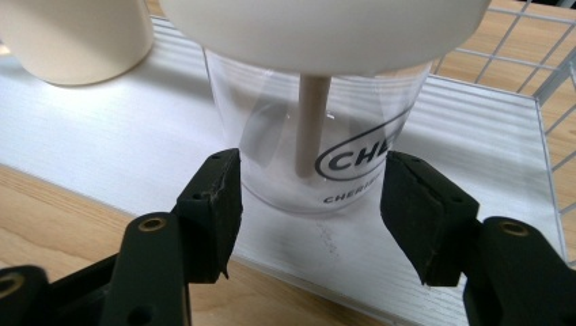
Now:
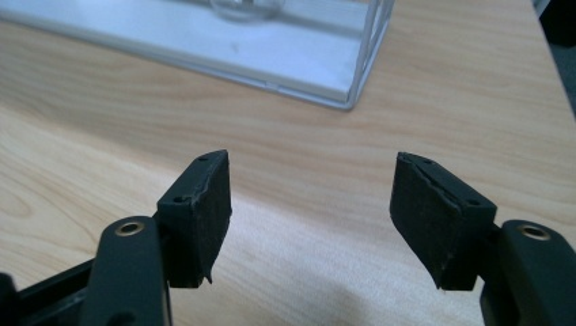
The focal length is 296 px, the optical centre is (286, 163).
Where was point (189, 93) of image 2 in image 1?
out of view
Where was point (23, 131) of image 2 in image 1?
out of view
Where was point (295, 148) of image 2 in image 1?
out of view
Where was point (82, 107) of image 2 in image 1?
out of view
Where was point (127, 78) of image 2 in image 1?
hidden
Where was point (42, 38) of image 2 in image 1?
out of view
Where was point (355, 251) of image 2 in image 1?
out of view
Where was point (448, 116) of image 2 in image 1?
out of view
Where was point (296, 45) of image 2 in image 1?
hidden
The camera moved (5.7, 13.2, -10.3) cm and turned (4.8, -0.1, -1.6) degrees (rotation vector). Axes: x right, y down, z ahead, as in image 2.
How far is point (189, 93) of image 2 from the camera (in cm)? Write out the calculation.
Match in image 1: out of view, so can't triangulate
Depth ≈ 21.7 cm
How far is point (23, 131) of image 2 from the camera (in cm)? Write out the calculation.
Match in image 1: out of view, so can't triangulate
Depth ≈ 18.9 cm
